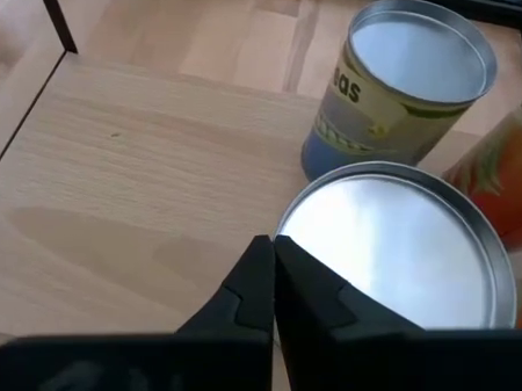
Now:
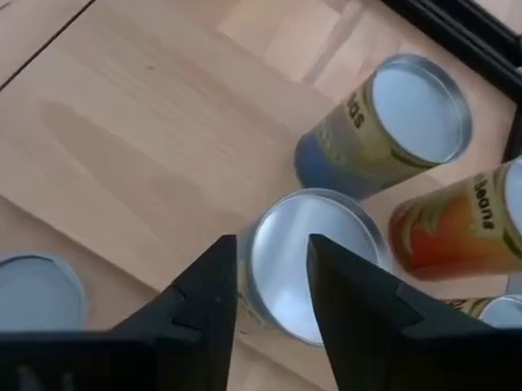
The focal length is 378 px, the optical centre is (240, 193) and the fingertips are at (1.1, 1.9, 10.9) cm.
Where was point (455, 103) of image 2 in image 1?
[457, 31]
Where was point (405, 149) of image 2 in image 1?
[423, 99]
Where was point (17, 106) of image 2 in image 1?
out of view
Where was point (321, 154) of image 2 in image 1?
[330, 150]
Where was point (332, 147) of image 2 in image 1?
[338, 137]
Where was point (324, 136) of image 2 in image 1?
[324, 128]
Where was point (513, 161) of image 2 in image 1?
out of view
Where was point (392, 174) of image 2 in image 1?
[420, 138]
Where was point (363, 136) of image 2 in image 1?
[367, 107]
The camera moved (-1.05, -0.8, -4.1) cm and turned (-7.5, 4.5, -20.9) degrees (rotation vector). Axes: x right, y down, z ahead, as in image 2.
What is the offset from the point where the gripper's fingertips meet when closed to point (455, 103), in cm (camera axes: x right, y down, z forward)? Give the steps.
Match in image 1: (457, 31)
Lens distortion: small
With the camera's turn undone = (457, 31) rotated by (7.5, -4.5, 20.9) degrees = (481, 65)
Shift in y = 65 - 103 = -38 px
Pixels from centre = 65 - 193 = -128 px
Depth = (focal length · move down - pixels from centre · move ahead) / shift = (378 · (-0.8) - (-128) · (-4.1)) / (-38) = (-302.4 - 524.8) / (-38) = -827.2 / (-38) = 21.8 cm
Right of the camera = (x - centre x) · depth / focal length = (455 - 240) · 21.8 / 378 = 12.4 cm
Down from the camera = (y - centre y) · depth / focal length = (103 - 193) · 21.8 / 378 = -5.2 cm
Offset = (right, down, depth) - fingertips = (12.4, -5.2, 21.8) - (1.1, 1.9, 10.9) = (11.3, -7.1, 10.9) cm
Between the fingers? no
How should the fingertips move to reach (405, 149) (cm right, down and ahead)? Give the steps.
Match in image 1: (423, 99)
Lens distortion: small
With the camera's turn undone = (423, 99) rotated by (7.5, -4.5, 20.9) degrees = (423, 117)
Shift in y = 117 - 149 = -32 px
Pixels from centre = 117 - 193 = -76 px
Depth = (focal length · move down - pixels from centre · move ahead) / shift = (378 · (-0.8) - (-76) · (-4.1)) / (-32) = (-302.4 - 311.6) / (-32) = -614 / (-32) = 19.2 cm
Right of the camera = (x - centre x) · depth / focal length = (405 - 240) · 19.2 / 378 = 8.4 cm
Down from the camera = (y - centre y) · depth / focal length = (149 - 193) · 19.2 / 378 = -2.2 cm
Offset = (right, down, depth) - fingertips = (8.4, -2.2, 19.2) - (1.1, 1.9, 10.9) = (7.3, -4.1, 8.3) cm
Between the fingers? no
